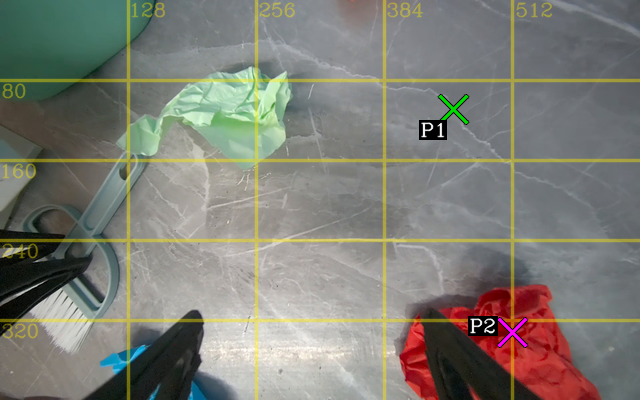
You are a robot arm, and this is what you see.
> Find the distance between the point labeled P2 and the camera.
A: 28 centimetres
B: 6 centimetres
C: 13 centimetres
C
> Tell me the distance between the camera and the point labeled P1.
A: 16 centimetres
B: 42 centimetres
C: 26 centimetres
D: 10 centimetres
A
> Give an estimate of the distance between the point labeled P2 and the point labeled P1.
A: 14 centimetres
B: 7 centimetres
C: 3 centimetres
A
